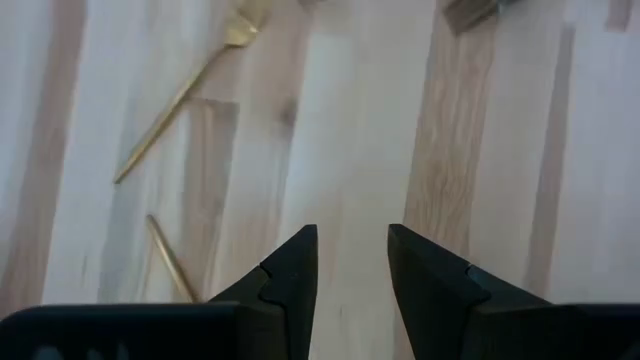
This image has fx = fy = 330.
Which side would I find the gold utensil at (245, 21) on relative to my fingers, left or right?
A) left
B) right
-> A
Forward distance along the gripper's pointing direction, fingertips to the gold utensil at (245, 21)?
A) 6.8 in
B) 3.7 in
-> A
